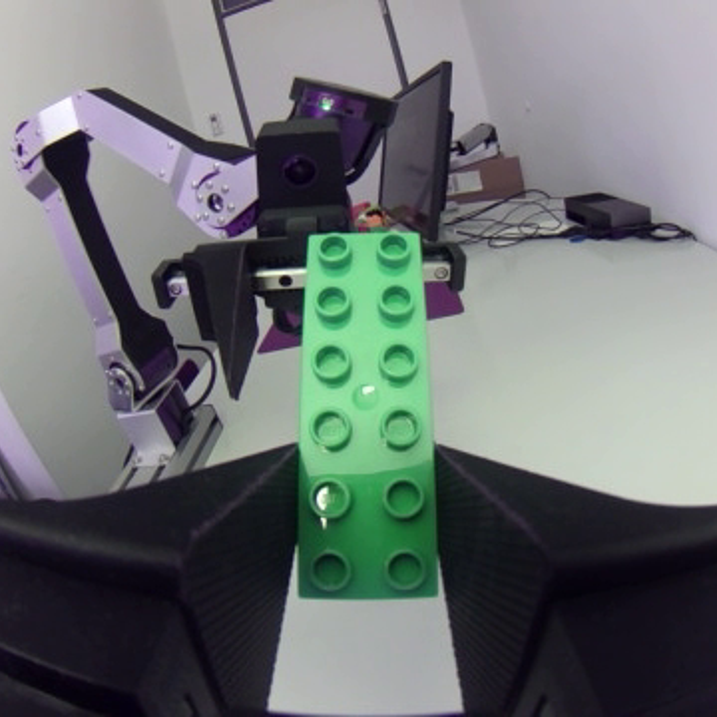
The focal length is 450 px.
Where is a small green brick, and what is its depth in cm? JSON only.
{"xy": [365, 429], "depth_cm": 10.6}
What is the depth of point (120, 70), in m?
1.694
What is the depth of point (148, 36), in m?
1.905
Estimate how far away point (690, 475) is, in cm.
30.2
